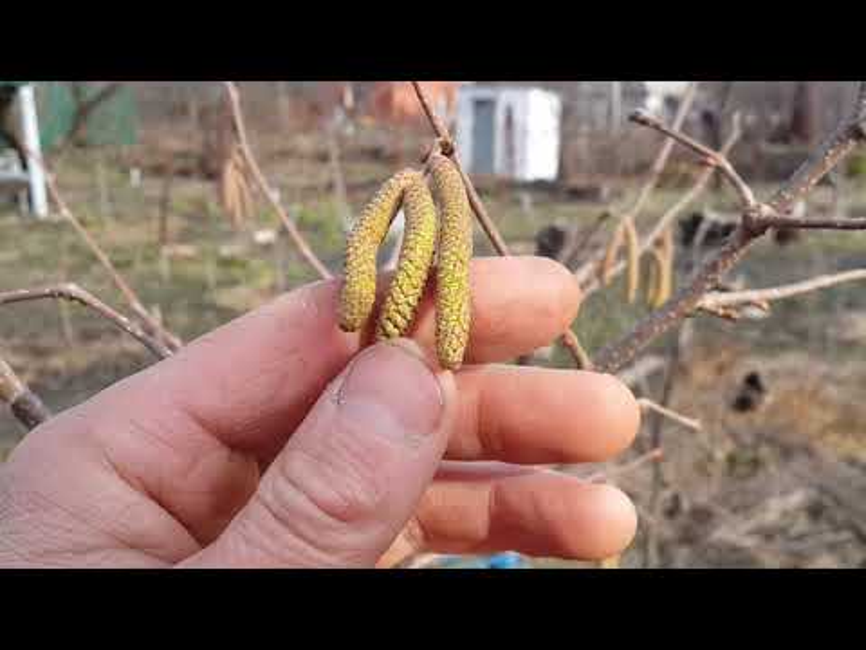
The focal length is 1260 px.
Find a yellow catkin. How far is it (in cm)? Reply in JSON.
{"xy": [451, 262], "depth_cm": 22.8}
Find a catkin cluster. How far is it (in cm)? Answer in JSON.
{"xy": [415, 259], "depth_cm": 22.8}
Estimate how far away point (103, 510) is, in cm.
25.1
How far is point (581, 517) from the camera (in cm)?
30.0
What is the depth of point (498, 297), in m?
0.27
